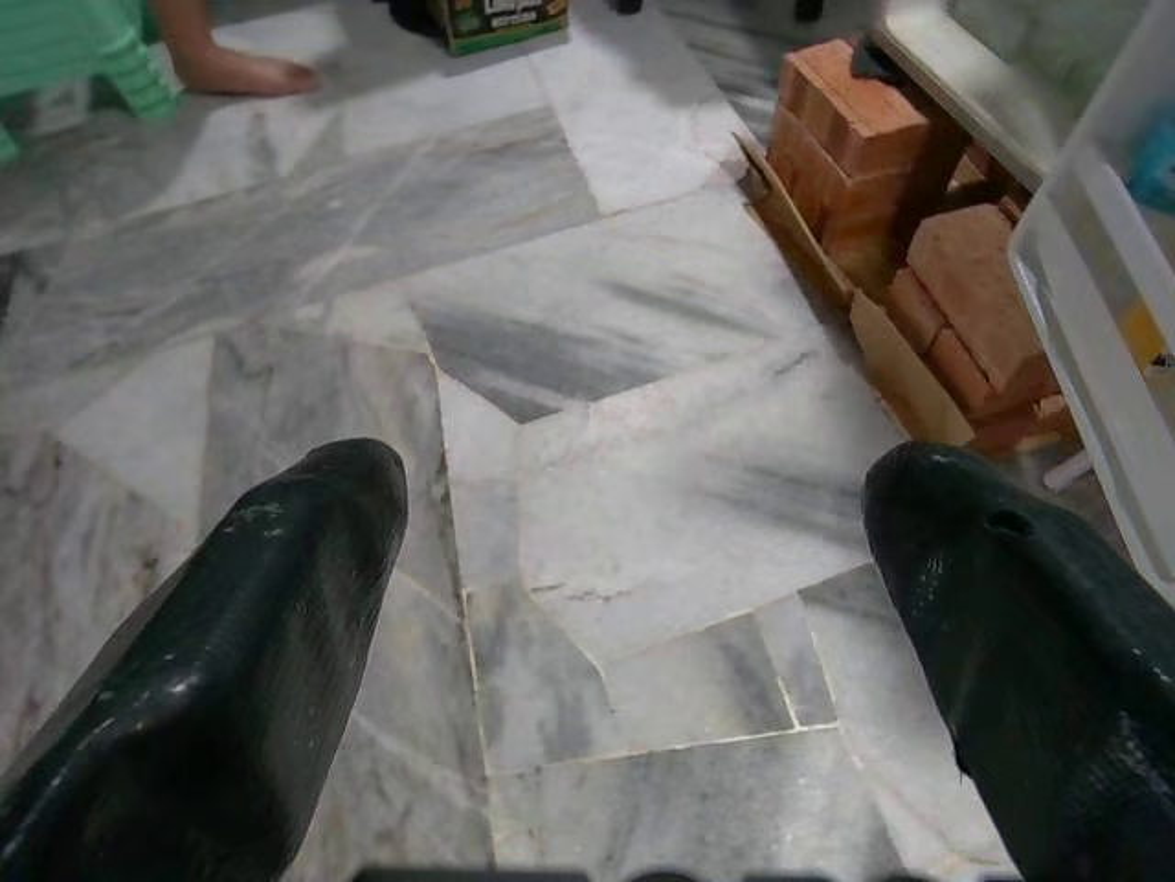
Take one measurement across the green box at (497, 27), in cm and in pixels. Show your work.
Actual size ≈ 21.7 cm
Edge pixels: (443, 27), (566, 27)
Size in pixels = 566 - 443 = 123 px
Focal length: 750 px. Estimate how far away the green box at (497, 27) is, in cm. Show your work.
Distance from the camera = focal length × actual size / size in pixels = 750 × 21.7 / 123 = 132.3 cm
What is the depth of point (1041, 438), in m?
0.832
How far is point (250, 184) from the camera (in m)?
1.164
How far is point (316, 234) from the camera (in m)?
1.097
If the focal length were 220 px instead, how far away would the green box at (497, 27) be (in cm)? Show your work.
Distance from the camera = focal length × actual size / size in pixels = 220 × 21.7 / 123 = 38.8 cm
